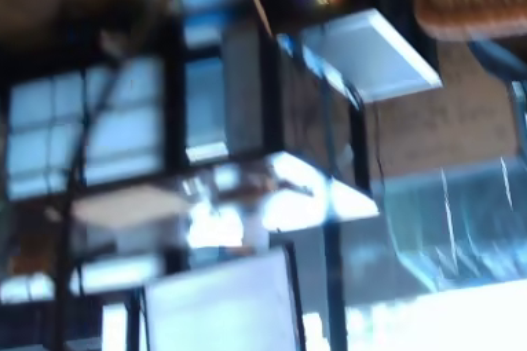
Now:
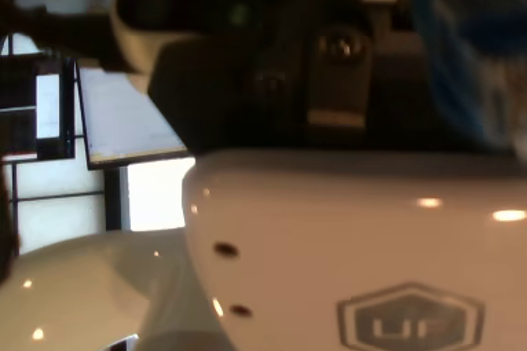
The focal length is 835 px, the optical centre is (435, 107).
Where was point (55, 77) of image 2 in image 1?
[122, 311]
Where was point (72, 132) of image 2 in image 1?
out of view
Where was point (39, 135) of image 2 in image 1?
out of view
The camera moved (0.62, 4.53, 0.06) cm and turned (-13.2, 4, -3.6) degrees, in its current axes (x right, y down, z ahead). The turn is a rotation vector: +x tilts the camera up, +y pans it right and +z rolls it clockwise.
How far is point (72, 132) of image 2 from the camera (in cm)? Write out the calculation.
Same point in image 1: out of view, so can't triangulate
Estimated depth: about 231.2 cm
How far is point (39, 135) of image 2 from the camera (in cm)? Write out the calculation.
Same point in image 1: out of view, so can't triangulate
Estimated depth: about 233.0 cm
